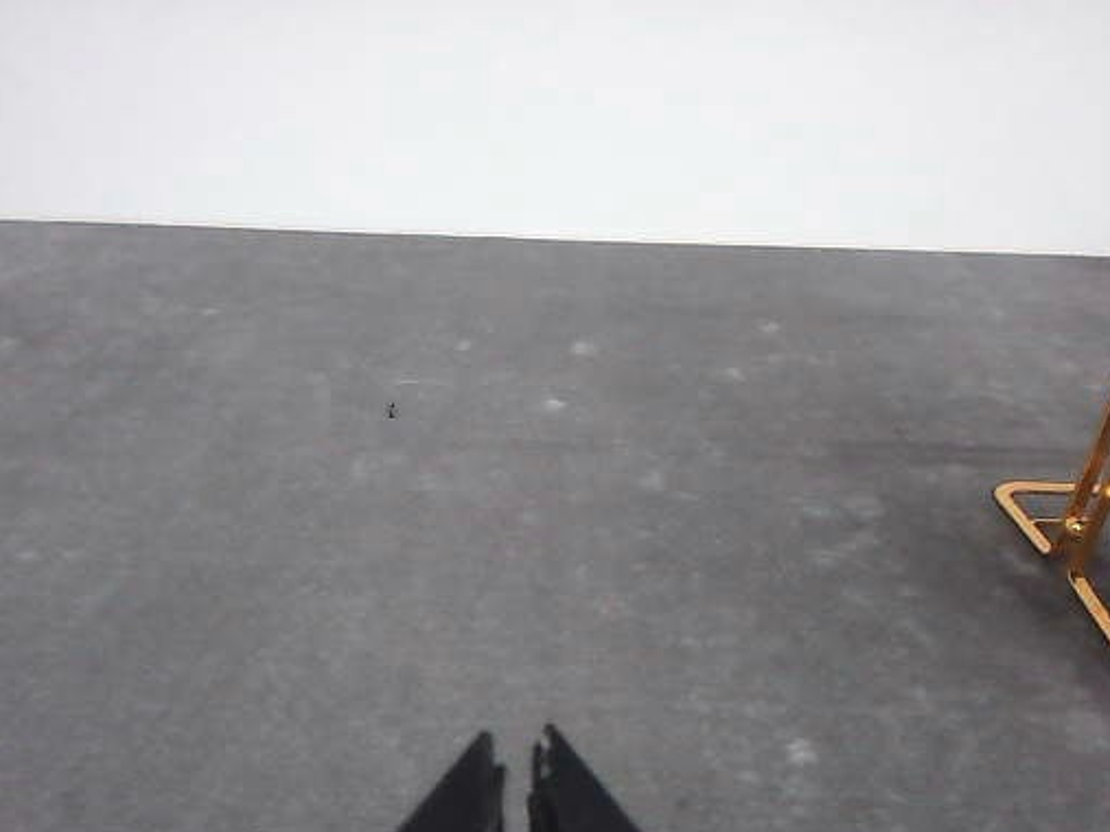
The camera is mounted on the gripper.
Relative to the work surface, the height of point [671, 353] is 0.0 centimeters.
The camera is 20.7 centimeters above the work surface.
